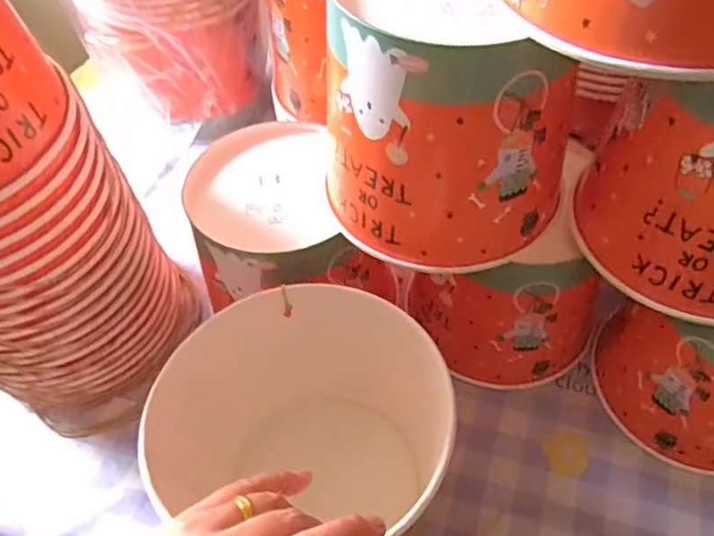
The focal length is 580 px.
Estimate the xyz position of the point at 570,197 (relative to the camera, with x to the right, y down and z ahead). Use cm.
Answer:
(14.5, -4.6, 38.5)

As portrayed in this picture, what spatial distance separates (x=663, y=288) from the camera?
1.043ft

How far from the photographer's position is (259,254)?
1.241 feet

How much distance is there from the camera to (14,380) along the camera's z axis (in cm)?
43.4

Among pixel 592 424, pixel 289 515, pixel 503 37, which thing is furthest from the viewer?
pixel 592 424

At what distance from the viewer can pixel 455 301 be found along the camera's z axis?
40.7 centimetres

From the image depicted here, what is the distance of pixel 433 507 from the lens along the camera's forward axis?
0.385m

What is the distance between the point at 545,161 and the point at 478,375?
0.619 ft

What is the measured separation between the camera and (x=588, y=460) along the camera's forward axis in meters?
0.403

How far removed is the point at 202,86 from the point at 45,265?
0.302 metres

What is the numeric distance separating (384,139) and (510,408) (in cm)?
24.1

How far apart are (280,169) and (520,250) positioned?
18.9 centimetres

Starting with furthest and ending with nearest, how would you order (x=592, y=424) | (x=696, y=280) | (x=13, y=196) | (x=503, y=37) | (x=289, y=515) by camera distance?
(x=592, y=424), (x=13, y=196), (x=696, y=280), (x=503, y=37), (x=289, y=515)

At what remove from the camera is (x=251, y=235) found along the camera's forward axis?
39.3 cm

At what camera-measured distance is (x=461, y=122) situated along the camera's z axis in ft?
0.941

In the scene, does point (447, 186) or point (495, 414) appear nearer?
point (447, 186)

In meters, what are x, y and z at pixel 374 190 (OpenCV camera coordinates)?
(0.012, -0.043, 0.335)

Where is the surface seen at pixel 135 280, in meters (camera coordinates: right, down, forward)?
(-0.162, 0.012, 0.445)

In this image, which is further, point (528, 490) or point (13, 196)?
point (528, 490)

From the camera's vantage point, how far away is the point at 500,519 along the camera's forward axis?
38.1cm

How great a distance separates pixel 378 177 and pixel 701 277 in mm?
185
